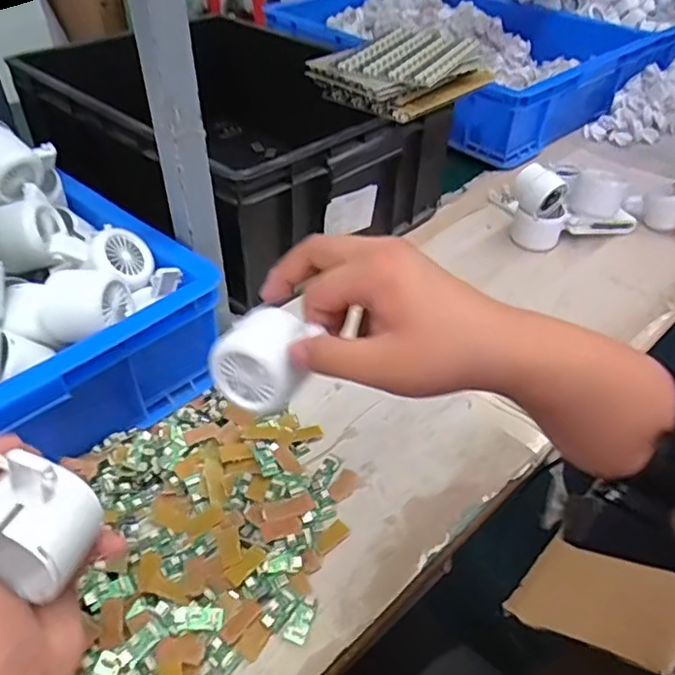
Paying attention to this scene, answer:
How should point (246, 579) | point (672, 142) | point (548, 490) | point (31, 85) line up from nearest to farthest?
1. point (246, 579)
2. point (548, 490)
3. point (31, 85)
4. point (672, 142)

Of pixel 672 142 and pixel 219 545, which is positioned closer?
pixel 219 545

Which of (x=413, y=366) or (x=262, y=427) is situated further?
(x=262, y=427)

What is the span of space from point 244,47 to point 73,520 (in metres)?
0.840

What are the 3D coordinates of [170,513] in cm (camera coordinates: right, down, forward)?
(-13.0, 13.7, 48.3)

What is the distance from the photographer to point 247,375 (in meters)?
0.389

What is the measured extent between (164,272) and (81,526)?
0.255 m

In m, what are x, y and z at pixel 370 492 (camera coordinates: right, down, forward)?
(0.027, 0.126, 0.504)

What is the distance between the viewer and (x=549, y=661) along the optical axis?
55.3 centimetres

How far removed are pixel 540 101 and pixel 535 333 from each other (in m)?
0.694

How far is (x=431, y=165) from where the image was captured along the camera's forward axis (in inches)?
31.49

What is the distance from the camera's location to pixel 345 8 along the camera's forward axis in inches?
49.60

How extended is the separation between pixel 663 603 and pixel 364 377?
0.403 meters

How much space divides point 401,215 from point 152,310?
393 mm

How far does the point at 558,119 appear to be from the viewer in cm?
101.4

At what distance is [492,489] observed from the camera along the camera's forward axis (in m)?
0.506

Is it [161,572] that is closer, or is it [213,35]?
[161,572]

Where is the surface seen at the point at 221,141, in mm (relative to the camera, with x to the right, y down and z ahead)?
(-192, -326, 1040)

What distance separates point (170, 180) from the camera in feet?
1.721

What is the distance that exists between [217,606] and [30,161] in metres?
0.410

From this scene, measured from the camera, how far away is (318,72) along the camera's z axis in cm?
69.3

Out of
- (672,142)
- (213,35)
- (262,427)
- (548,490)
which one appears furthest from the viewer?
(672,142)

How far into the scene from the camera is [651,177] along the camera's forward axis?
95.1 centimetres
